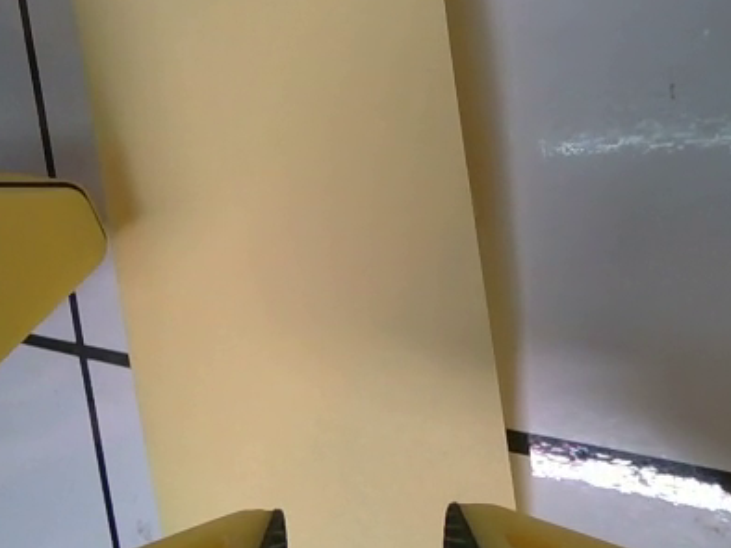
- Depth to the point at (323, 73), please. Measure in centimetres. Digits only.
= 12.8
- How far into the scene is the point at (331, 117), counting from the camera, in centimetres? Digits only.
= 12.9
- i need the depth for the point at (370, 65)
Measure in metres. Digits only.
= 0.122
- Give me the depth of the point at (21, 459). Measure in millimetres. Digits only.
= 241
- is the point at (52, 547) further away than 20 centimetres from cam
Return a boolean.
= True
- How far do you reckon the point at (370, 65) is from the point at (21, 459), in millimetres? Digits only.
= 192
